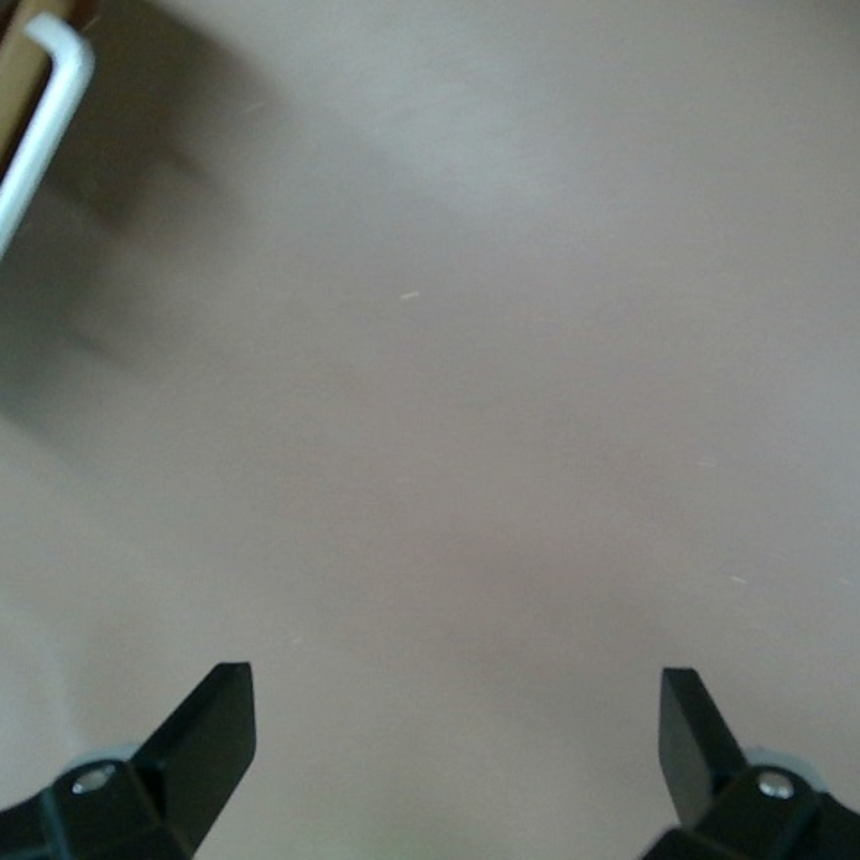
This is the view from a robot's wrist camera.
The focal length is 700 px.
What is the fingertip distance to the handle? Measure in centimetres. Roughly 42.7 cm
